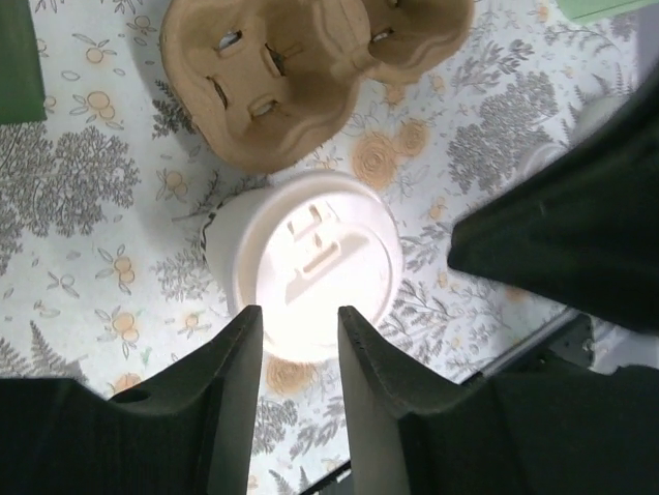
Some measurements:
**Question:** Give the depth of the point at column 515, row 210 relative to the camera. [cm] Roughly is fine. Leave out the unit.
**Answer:** 18

**Question:** Give the depth of the takeout coffee located at column 312, row 258 relative to the camera. [cm] Roughly is fine. Leave out the unit.
**Answer:** 19

**Question:** Give the depth of the pulp carrier located at column 302, row 61 relative to the camera. [cm] Roughly is fine. Leave out the unit.
**Answer:** 28

**Question:** Give the depth of the point at column 112, row 339 relative to the camera. [cm] Roughly is fine. Leave out the unit.
**Answer:** 27

**Question:** Give the depth of the point at column 198, row 414 relative to the camera. [cm] Roughly is fine. Leave out the unit.
**Answer:** 6

